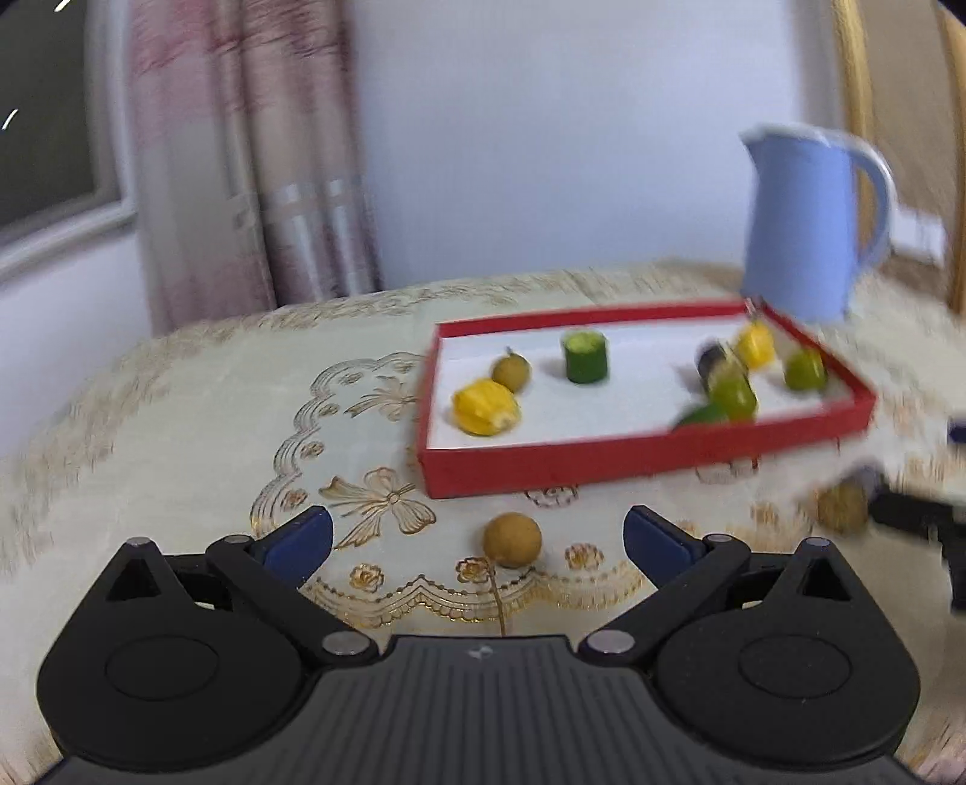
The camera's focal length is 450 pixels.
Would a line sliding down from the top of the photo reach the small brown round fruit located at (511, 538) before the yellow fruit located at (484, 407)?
no
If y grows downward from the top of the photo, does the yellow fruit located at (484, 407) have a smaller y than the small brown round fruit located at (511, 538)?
yes
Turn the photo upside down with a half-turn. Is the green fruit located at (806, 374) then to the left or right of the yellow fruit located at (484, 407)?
left
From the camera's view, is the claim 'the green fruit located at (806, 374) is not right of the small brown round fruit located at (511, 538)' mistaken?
yes
